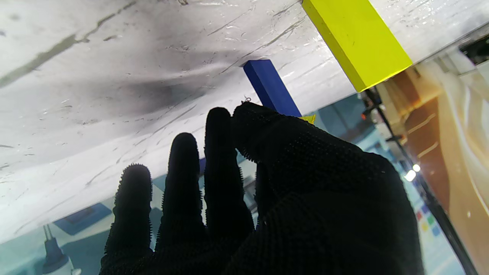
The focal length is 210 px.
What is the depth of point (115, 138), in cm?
12.2
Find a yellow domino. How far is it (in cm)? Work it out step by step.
Position in the image: (371, 55)
Opposite edges: (330, 50), (380, 18)
Size in pixels = sqrt((380 - 330)**2 + (50 - 18)**2) = 59 px
Physical size ~ 2.2 cm
Depth = focal length * physical size / size in pixels = 210 * 2.2 / 59 = 7.8 cm
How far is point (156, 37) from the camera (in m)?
0.07
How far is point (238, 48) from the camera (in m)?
0.09
